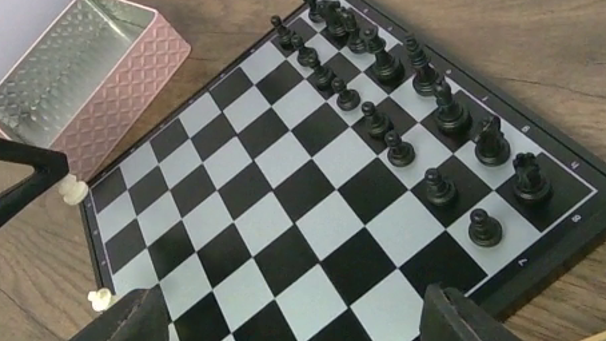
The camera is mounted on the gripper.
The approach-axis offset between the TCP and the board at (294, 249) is 6.8 inches.
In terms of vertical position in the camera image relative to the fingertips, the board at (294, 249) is further up.
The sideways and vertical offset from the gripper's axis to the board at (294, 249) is 0.1 inches right and 4.7 inches down.
